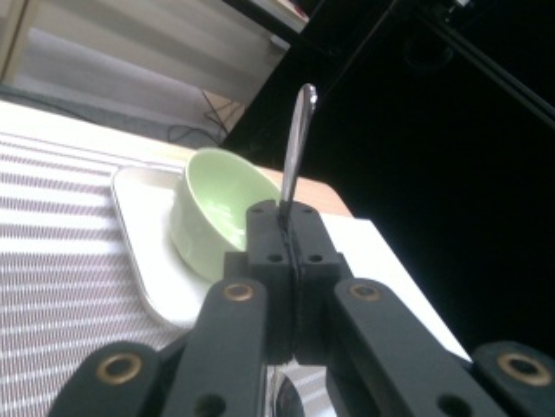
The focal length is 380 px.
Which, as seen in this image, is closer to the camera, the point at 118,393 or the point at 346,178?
the point at 118,393

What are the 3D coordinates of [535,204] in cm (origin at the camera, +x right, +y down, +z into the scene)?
(79.2, -1.4, 123.5)

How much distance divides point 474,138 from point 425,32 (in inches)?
16.52

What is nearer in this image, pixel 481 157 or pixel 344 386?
pixel 344 386

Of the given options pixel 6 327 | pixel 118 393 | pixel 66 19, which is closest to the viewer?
pixel 118 393

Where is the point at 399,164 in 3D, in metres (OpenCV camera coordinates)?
(0.460, -0.169, 1.481)

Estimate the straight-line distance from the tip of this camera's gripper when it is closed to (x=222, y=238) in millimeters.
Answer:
141

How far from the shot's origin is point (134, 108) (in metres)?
1.760

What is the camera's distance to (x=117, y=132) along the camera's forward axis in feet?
1.314

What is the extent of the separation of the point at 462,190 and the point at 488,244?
7.77 inches

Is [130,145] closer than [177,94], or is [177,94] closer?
[130,145]

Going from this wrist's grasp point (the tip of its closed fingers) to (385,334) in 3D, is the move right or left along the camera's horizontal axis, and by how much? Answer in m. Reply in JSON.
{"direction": "right", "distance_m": 0.018}

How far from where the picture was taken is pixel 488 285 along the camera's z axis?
1273 millimetres

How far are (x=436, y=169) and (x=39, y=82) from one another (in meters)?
1.554

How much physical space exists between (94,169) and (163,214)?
6.9 cm

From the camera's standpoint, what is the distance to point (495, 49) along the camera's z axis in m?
1.321

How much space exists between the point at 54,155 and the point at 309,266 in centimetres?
29.0

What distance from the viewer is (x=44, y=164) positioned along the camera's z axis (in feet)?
0.896

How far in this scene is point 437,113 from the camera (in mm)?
1417

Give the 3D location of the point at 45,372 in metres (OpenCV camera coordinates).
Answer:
(-0.121, 0.086, 0.186)

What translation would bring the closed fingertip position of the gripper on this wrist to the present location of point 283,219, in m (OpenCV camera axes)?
(0.002, -0.004, -0.012)

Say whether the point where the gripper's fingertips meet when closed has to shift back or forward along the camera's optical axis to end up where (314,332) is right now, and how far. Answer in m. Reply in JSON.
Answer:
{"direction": "back", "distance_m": 0.033}

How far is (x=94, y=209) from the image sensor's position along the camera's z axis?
0.911 feet

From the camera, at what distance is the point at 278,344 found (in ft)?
0.267

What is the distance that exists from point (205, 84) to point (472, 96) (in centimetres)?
114.7

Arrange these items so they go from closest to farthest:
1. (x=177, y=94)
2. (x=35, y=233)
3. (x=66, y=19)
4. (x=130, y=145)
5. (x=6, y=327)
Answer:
(x=6, y=327) < (x=35, y=233) < (x=130, y=145) < (x=66, y=19) < (x=177, y=94)

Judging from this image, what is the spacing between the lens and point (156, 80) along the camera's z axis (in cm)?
200.3
